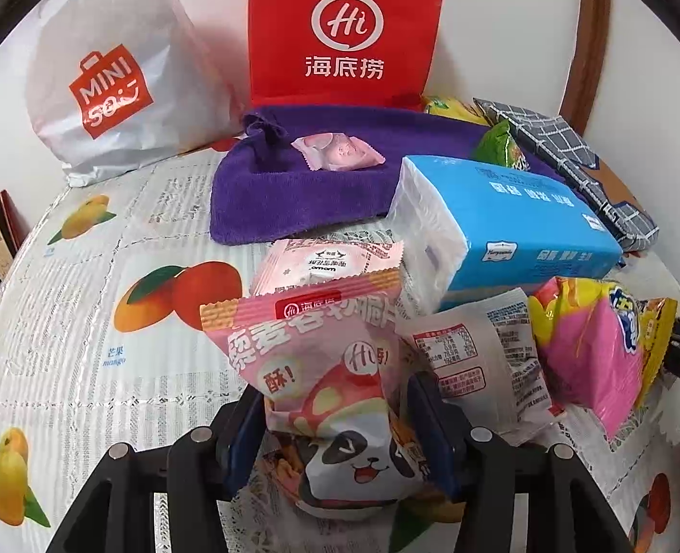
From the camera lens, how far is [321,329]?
0.093m

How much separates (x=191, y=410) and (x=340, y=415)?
74mm

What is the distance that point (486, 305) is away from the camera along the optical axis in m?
0.128

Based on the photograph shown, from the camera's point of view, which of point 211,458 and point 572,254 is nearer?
point 211,458

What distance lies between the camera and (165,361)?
0.123 meters

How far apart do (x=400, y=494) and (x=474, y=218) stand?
11.6cm

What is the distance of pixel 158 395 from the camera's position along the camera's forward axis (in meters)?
0.110

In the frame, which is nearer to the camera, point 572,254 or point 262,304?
point 262,304

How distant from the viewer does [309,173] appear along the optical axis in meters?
0.178

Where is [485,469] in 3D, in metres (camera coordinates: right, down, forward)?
(0.037, 0.047, 0.056)

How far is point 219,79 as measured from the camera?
28.0 cm

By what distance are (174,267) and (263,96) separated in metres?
0.259

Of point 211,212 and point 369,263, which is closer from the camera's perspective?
point 369,263

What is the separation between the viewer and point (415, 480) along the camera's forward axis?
74 mm

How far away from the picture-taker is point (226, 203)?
0.590 ft

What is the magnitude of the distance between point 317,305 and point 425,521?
0.304 ft

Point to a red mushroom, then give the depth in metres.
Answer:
(327, 392), 0.084 metres

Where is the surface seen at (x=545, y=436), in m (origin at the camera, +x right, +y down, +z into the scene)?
(0.102, 0.076, 0.103)

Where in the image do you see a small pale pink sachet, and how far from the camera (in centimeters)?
[327, 264], 14.8 centimeters

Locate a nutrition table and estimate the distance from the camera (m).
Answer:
[450, 347], 0.115 m
